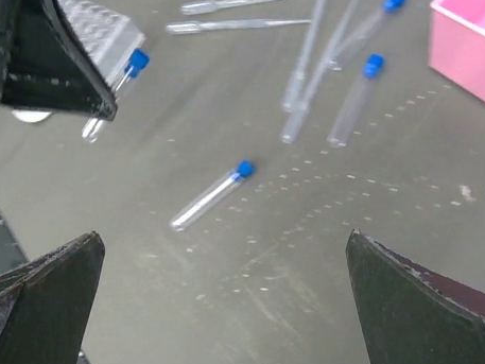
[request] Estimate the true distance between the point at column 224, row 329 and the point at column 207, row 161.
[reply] The distance is about 0.149 metres.
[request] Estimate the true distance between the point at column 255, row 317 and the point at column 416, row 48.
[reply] The distance is about 0.256 metres.
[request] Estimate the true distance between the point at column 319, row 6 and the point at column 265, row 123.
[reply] The distance is about 0.126 metres.
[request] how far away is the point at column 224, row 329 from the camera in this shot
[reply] The point at column 224, row 329 sits about 0.327 metres away.
